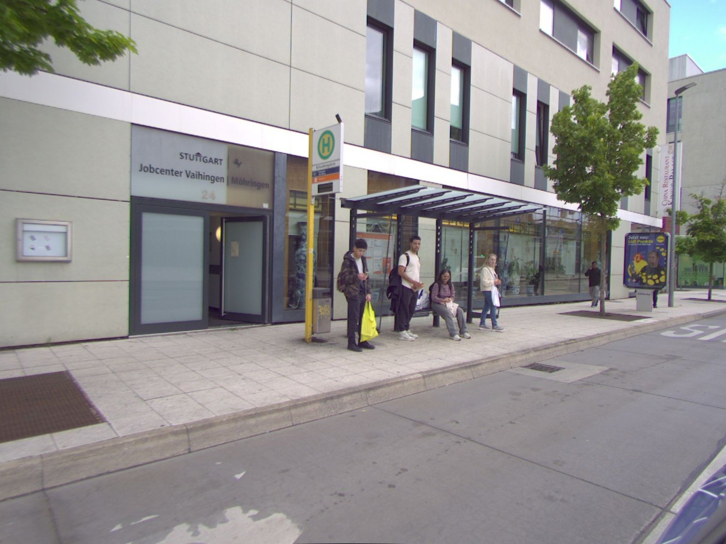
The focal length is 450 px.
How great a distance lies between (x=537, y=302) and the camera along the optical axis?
1615cm

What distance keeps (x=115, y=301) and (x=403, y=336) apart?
478 cm

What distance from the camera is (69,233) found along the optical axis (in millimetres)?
6655

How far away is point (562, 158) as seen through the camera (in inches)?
523

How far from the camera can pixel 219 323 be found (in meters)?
8.78

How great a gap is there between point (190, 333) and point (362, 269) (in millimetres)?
3298

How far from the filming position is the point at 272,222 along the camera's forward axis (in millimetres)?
8880

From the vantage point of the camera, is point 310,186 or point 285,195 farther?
point 285,195

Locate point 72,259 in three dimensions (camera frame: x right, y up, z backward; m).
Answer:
(-4.36, 0.19, -6.65)

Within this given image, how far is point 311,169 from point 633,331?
8.31 m

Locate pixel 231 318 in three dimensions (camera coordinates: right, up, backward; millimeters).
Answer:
(-2722, -918, -9263)

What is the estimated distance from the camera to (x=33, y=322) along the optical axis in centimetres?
634

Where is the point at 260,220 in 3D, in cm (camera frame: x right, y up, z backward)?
(-204, 98, -887)

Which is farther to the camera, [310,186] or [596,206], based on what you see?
[596,206]

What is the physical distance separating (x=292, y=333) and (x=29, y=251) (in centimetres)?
417

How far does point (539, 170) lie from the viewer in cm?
1572

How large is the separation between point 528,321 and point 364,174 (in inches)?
201

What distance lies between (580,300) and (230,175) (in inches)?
588

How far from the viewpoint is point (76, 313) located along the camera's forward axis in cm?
671

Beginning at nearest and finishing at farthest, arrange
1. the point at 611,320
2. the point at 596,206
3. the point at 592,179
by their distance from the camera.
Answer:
the point at 611,320
the point at 592,179
the point at 596,206

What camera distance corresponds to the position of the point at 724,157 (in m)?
35.0

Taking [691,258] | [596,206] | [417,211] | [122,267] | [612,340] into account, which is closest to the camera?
[122,267]

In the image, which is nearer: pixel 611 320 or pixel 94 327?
pixel 94 327
